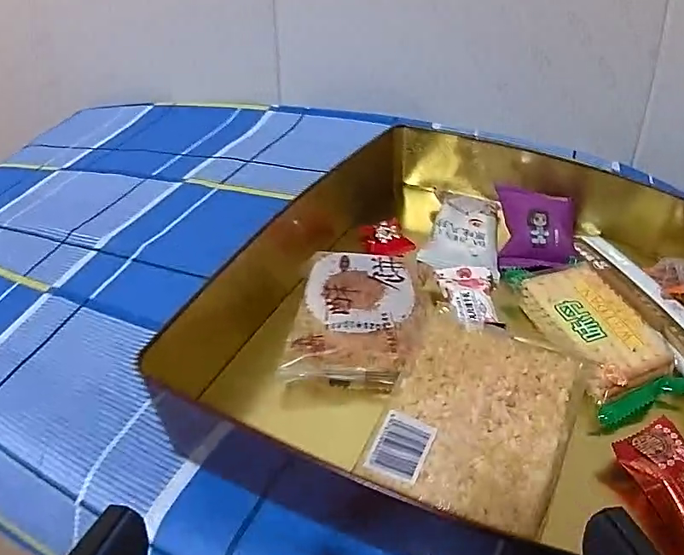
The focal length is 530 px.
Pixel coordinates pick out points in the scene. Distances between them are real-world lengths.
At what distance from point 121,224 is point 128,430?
0.670ft

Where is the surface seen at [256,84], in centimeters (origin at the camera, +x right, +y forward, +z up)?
(-10.1, 58.2, 22.8)

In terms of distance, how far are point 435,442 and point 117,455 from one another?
5.61 inches

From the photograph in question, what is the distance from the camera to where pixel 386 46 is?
503 millimetres

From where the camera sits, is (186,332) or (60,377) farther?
(60,377)

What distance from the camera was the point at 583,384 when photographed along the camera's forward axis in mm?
205

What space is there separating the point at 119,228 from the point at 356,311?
0.726 feet

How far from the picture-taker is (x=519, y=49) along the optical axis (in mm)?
453

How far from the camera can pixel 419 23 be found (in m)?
0.477

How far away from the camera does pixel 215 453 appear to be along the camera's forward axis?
19.4cm

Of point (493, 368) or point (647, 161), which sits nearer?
point (493, 368)

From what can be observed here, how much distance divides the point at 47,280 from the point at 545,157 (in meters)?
0.358

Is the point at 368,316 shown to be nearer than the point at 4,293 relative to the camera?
Yes

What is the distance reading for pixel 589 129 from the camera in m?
0.469

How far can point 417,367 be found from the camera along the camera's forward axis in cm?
21.6

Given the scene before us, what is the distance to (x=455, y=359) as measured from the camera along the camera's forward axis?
21.8 centimetres

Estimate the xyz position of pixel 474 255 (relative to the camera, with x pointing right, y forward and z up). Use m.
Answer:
(0.080, 0.311, 0.014)
